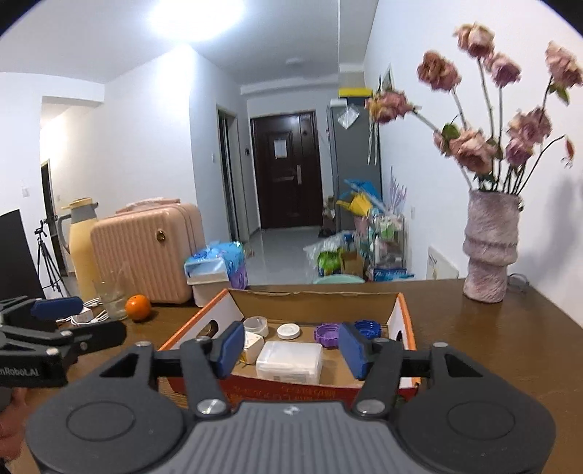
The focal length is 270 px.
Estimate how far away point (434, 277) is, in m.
1.35
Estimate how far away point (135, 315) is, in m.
0.54
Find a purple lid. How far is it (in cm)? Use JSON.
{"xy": [327, 333], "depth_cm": 45.5}
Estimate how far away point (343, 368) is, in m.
0.38
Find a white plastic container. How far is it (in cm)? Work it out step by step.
Location: (296, 362)
Endpoints: (257, 359), (322, 364)
Size in pixels = √((322 - 257)² + (364 - 359)²) = 65 px
Physical size ≈ 8.9 cm
Distance = focal length · physical size / size in pixels = 270 · 8.9 / 65 = 37.0 cm
